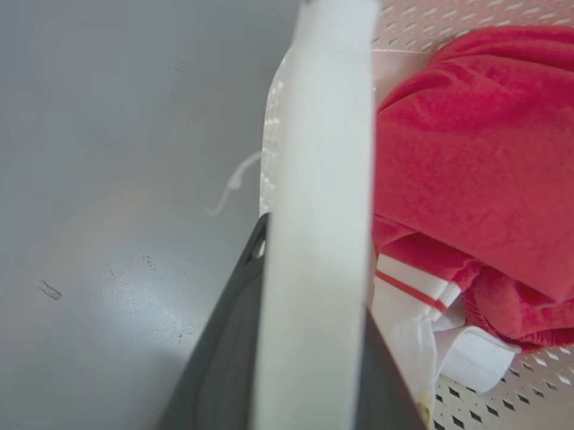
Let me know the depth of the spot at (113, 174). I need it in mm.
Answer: 167 millimeters.
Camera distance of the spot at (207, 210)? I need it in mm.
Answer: 189 millimeters.
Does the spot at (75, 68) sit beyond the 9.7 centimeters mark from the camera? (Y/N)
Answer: Y.
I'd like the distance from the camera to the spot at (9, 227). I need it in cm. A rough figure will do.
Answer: 16 centimeters.
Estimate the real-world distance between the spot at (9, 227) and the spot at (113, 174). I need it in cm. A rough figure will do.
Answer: 6 centimeters.
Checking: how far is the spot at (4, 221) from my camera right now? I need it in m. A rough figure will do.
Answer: 0.16 meters.
